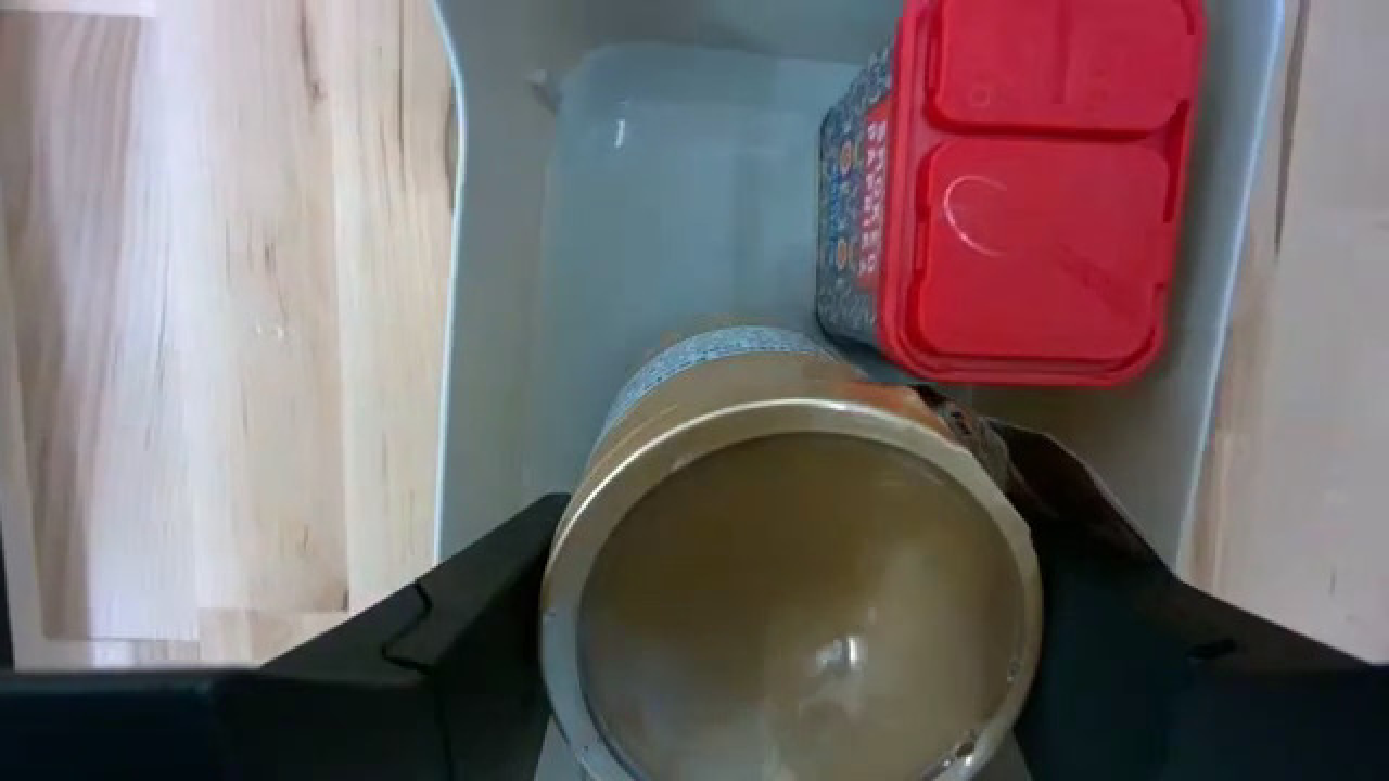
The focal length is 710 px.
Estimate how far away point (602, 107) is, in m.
0.186
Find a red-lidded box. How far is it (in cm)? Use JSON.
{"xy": [1005, 133], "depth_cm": 10.5}
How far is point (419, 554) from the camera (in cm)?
20.1
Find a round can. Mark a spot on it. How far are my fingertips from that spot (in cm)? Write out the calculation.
Where the fingertips would meet: at (766, 520), depth ≈ 11.0 cm
Round can: at (710, 567), depth ≈ 7.9 cm
Ahead = object depth - fingertip depth = 7.9 - 11.0 = -3.1 cm
Right of the fingertips ≈ -0.9 cm
Down from the fingertips ≈ 0.0 cm
Straight-line distance = √(ahead² + right² + down²) = √((-3.1)² + (-0.9)² + 0.0²) = 3.2 cm
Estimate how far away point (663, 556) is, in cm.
7.9
